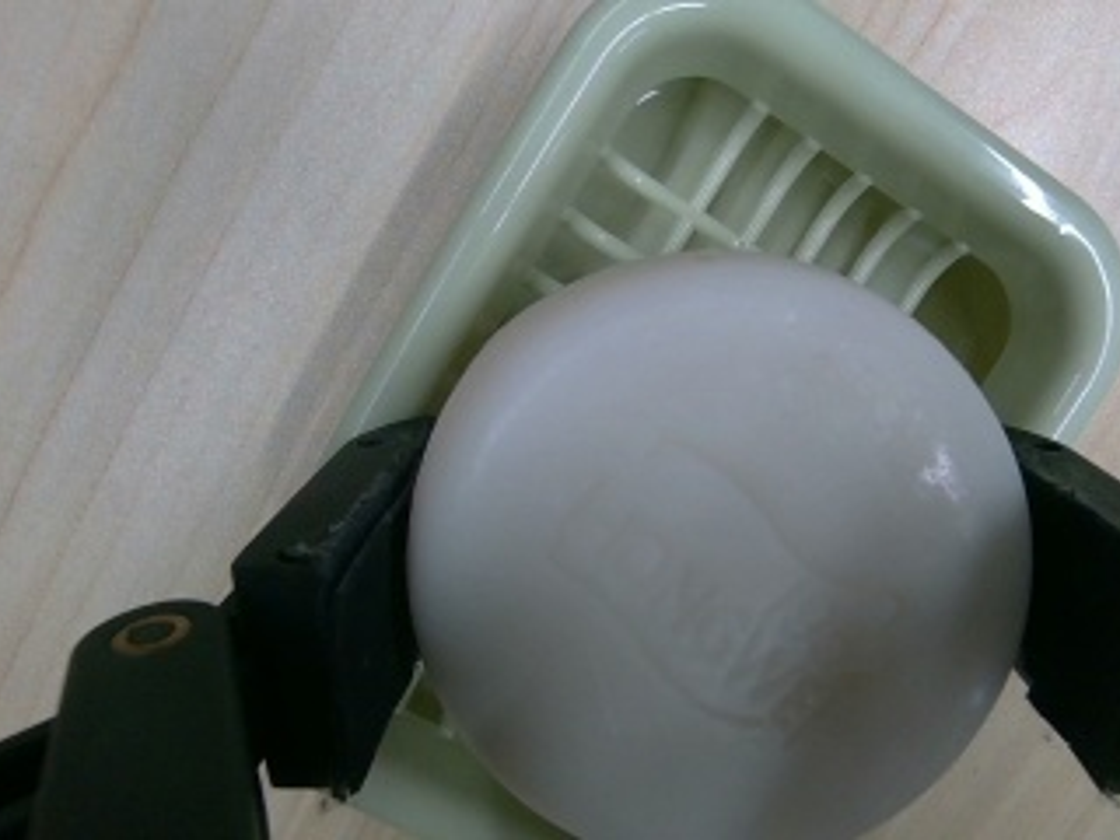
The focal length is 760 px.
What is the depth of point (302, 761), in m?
0.07
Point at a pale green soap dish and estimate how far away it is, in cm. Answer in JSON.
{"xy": [1065, 246], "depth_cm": 10.0}
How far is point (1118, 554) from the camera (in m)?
0.07
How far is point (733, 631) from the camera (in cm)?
7.2
